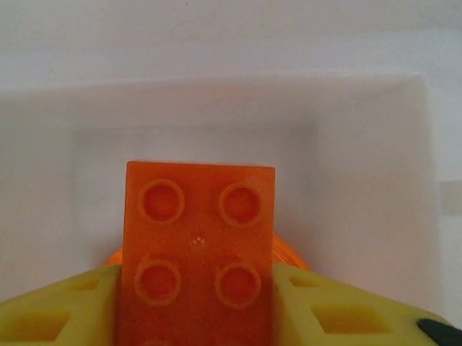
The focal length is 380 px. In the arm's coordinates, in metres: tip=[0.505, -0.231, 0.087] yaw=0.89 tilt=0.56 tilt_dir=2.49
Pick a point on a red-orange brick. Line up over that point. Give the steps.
Red-orange brick: at (199, 239)
Spot straight below the gripper: (192, 283)
Gap right in the picture ≈ 0.001 m
Gap up in the picture ≈ 0.013 m
Picture right, in the arm's axes = (cos(yaw), sin(yaw)) = (cos(0.89), sin(0.89)) = (0.629, 0.777)
Picture up, in the arm's axes = (-sin(yaw), cos(yaw)) = (-0.777, 0.629)
Move = gap right × picture right + gap up × picture up = 0.001 × (0.629, 0.777) + 0.013 × (-0.777, 0.629) = (-0.009, 0.009) m
Target = tip + move = (0.505, -0.231) + (-0.009, 0.009) = (0.496, -0.222) m
Distance to move = √((-0.009)² + 0.009²) = 0.013 m
Already lined up (within 0.02 m)? 0.013 < 0.02, so yes
